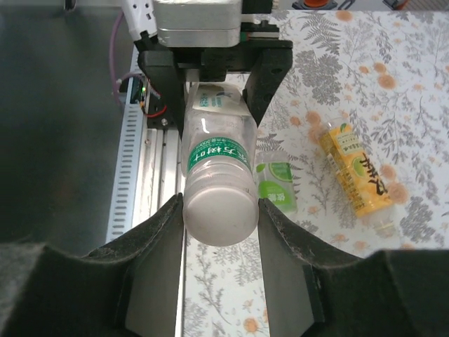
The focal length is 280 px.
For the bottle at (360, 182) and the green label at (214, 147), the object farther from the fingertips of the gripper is the bottle.
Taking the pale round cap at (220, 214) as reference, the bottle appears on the right side in the photo.
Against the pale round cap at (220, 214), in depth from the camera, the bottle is farther.
